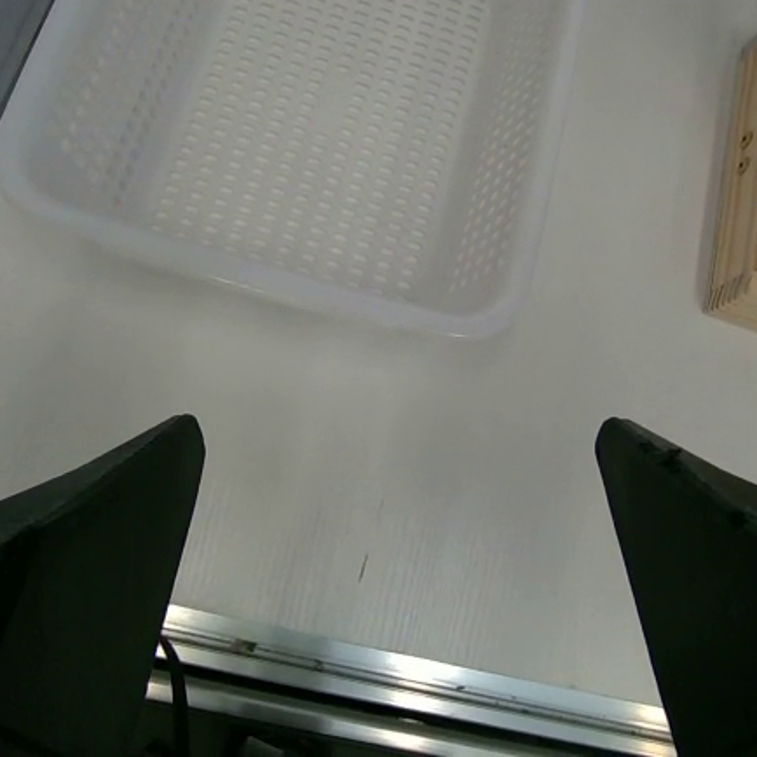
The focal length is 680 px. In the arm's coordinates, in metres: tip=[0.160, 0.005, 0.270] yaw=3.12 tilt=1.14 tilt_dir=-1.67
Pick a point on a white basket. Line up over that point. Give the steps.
White basket: pixel (300, 112)
Where the gripper would land: (329, 495)
Offset right in the image: about -0.031 m
Offset up in the image: about 0.249 m
Image right, in the arm's axes = (cos(yaw), sin(yaw)) = (cos(3.12), sin(3.12)) = (-1.000, 0.022)
Image up, in the arm's axes = (-sin(yaw), cos(yaw)) = (-0.022, -1.000)
Move = offset right * image right + offset up * image up = -0.031 * (-1.000, 0.022) + 0.249 * (-0.022, -1.000) = (0.026, -0.250) m
Goal = tip + move = (0.160, 0.005) + (0.026, -0.250) = (0.186, -0.245) m
Distance to move = sqrt(0.026^2 + (-0.250)^2) = 0.251 m
Lined up before moving (within 0.02 m)? 0.251 >= 0.02, so no
